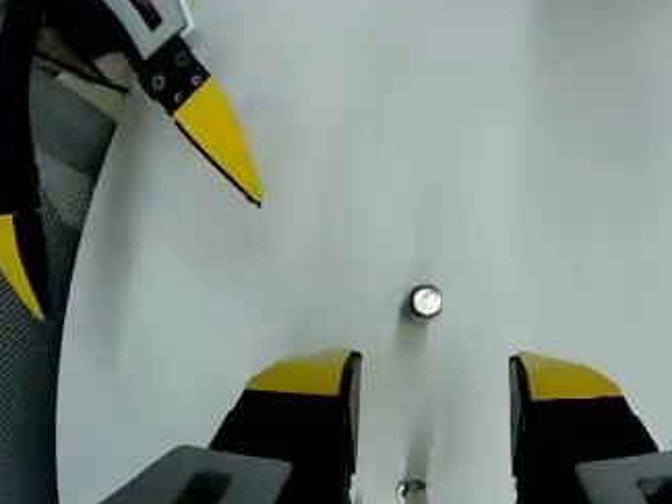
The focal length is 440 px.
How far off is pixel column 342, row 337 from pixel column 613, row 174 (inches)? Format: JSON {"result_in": 7.7}
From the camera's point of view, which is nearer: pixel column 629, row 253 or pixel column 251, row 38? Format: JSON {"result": "pixel column 629, row 253"}
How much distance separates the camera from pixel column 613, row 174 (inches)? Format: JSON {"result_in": 9.3}
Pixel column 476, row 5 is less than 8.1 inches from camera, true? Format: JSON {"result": false}
